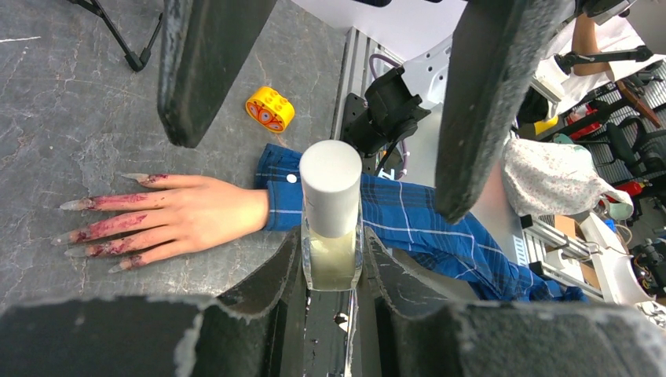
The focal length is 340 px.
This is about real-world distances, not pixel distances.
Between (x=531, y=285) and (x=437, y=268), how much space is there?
204mm

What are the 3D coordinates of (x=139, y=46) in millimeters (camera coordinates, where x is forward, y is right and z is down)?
(430, -254, -182)

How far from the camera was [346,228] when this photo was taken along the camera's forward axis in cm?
10.2

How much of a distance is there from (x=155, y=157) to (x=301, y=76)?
0.288m

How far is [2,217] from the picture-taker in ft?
0.953

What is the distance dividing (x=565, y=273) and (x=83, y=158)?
887 millimetres

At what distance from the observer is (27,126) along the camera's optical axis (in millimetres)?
328

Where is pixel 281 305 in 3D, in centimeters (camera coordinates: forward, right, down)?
(6.8, -1.1, 2.3)

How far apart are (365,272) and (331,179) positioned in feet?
0.126

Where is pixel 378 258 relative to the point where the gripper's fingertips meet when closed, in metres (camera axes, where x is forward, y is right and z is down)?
(-0.046, 0.014, 0.002)

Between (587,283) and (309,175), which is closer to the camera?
(309,175)

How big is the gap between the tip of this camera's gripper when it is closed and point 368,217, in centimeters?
31.4

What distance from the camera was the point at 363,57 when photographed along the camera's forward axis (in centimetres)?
70.4

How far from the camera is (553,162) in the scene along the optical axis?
2.441 ft

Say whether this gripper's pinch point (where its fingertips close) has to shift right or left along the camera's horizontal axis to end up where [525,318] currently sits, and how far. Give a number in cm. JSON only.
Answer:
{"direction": "right", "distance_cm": 2.1}

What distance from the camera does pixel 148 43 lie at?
17.30 inches

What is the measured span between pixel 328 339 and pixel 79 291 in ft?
0.850

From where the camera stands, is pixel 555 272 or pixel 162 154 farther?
pixel 555 272

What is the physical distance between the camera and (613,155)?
3334mm

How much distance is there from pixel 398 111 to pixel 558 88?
1161 millimetres

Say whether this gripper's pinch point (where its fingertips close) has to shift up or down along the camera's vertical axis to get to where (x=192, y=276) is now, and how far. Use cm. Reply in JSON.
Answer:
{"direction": "down", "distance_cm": 7.3}

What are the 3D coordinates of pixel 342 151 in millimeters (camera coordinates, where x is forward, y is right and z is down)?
(84, 1, -9)

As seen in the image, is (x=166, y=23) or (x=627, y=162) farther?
(x=627, y=162)

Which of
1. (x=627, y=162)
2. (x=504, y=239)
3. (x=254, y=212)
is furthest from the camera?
(x=627, y=162)

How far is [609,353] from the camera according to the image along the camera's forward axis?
3.2 cm

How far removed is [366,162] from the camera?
0.555 metres

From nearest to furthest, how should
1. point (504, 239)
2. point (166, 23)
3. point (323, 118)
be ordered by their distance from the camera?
point (166, 23) < point (323, 118) < point (504, 239)
